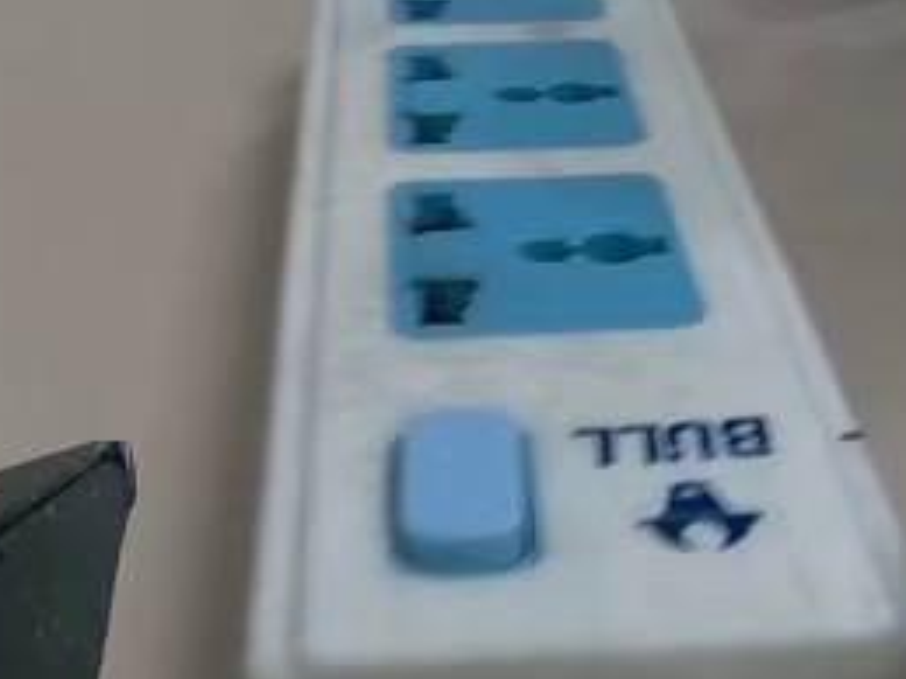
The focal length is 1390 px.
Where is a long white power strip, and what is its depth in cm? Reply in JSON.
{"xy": [585, 568], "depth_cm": 11.5}
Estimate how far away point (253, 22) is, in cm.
29.4
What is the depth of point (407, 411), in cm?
13.1
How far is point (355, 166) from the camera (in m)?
0.17
